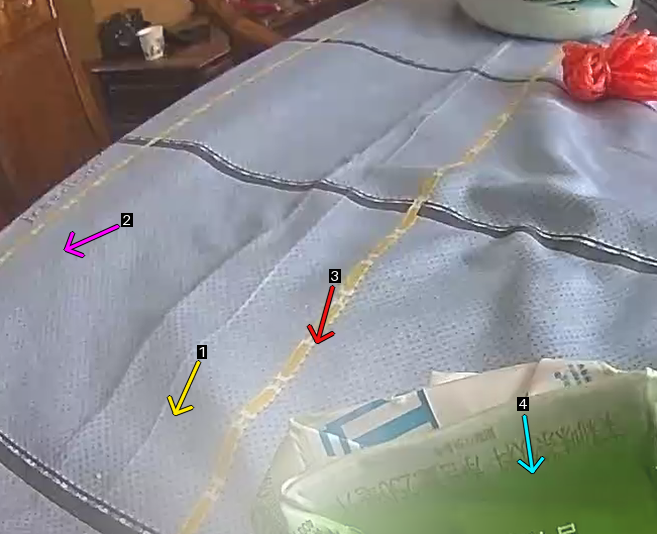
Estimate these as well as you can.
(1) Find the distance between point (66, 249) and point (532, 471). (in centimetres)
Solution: roughly 22.6 centimeters
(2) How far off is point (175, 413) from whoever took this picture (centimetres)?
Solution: roughly 18.0 centimeters
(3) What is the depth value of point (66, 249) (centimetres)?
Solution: roughly 25.4 centimeters
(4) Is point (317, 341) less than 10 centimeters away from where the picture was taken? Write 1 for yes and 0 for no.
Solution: 0
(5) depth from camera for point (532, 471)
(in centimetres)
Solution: roughly 8.7 centimeters
